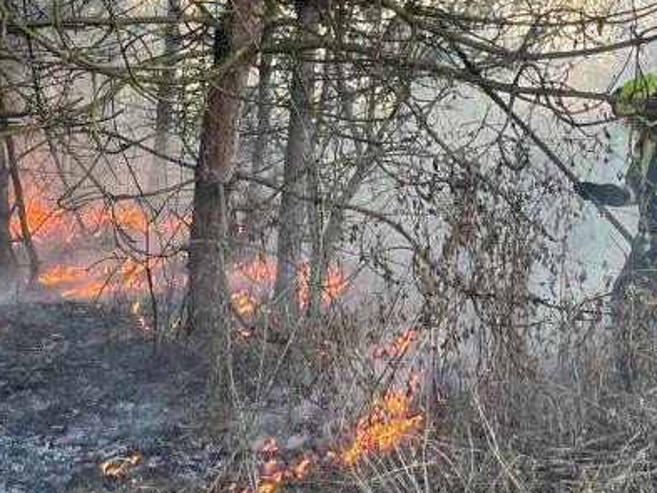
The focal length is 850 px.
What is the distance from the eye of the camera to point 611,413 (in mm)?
5002

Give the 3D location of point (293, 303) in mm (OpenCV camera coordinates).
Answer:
(-261, 420, 6352)

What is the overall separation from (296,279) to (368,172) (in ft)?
6.52

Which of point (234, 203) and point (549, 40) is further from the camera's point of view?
point (549, 40)

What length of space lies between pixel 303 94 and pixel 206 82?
1604 millimetres

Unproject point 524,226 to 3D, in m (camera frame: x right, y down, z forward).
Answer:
(1.17, -0.12, 5.13)

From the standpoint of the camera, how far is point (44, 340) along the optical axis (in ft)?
25.0

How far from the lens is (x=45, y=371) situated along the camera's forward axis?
22.5ft

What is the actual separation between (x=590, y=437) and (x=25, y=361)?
178 inches

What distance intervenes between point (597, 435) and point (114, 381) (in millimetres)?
3625

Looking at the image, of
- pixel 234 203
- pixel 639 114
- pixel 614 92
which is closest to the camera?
pixel 639 114

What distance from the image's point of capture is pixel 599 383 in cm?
518

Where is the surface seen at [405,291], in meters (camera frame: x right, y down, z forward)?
(0.46, 0.27, 5.16)

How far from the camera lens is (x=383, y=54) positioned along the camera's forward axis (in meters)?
5.11

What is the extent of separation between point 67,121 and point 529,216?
2.76 m

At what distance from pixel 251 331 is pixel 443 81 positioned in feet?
12.3

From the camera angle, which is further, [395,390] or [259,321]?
[259,321]

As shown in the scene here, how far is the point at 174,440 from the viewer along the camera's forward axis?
222 inches

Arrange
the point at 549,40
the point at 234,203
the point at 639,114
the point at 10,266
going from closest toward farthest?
the point at 639,114, the point at 234,203, the point at 549,40, the point at 10,266

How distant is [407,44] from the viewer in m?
5.87

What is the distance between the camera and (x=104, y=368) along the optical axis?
696cm

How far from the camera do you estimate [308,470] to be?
510 cm

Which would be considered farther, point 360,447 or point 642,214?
point 642,214
